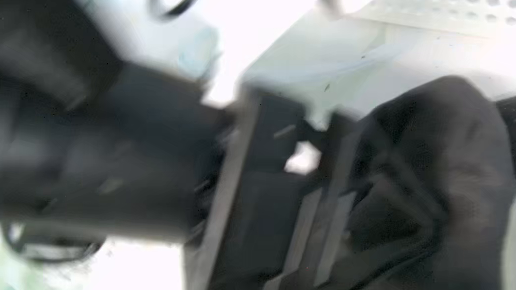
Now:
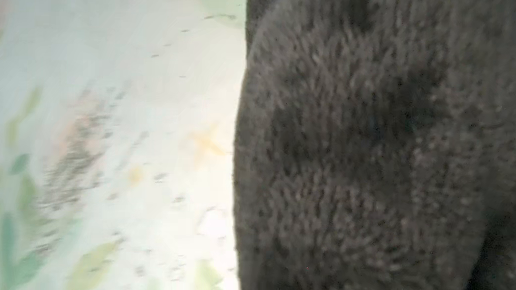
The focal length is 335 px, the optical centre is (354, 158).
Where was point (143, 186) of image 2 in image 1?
[156, 253]
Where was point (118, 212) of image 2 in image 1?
[129, 277]
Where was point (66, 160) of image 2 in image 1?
hidden
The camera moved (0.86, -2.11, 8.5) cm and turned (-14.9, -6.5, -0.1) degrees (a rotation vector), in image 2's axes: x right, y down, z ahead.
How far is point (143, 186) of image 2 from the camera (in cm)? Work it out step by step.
In image 1: (156, 253)
Lens distortion: small, but non-square pixels can throw off triangulation
Estimated depth: about 23.2 cm
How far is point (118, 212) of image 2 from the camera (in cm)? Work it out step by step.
In image 1: (129, 277)
Lens distortion: small, but non-square pixels can throw off triangulation
Estimated depth: about 23.7 cm
